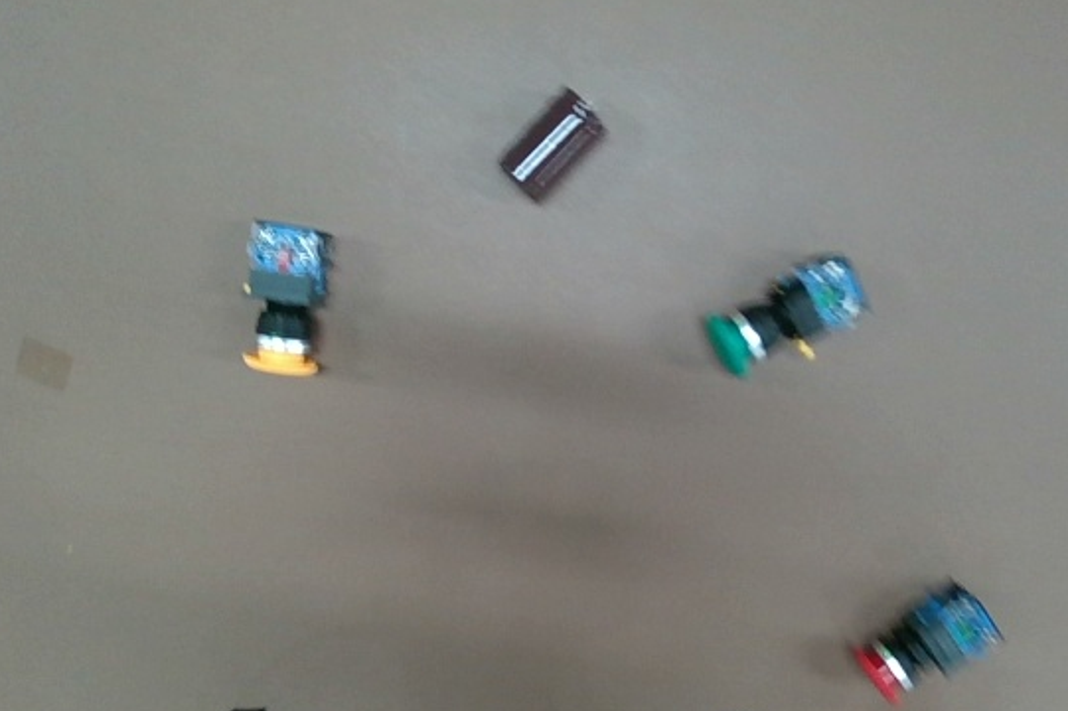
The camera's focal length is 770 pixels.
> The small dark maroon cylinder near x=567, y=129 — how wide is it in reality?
2.8 centimetres
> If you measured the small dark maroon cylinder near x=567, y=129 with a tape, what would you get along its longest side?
5.2 centimetres
